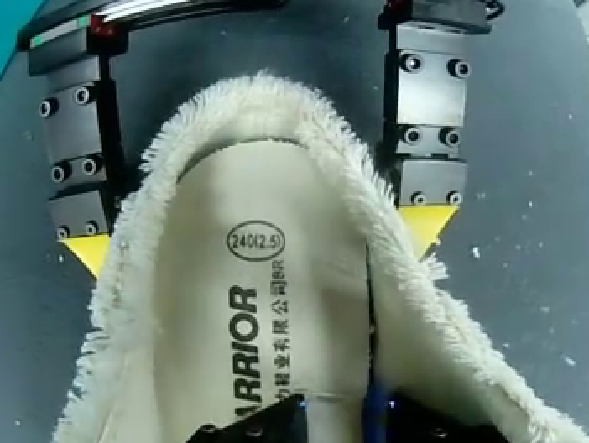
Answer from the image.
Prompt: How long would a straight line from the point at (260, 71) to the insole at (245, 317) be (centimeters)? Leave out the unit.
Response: 10.3

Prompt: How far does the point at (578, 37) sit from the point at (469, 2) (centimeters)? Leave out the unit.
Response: 27.7

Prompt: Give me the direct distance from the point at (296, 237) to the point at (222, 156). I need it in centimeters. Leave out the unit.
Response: 3.3

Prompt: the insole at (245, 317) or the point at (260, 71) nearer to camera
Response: insole at (245, 317)

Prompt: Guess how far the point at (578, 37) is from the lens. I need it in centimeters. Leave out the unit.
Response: 21.2

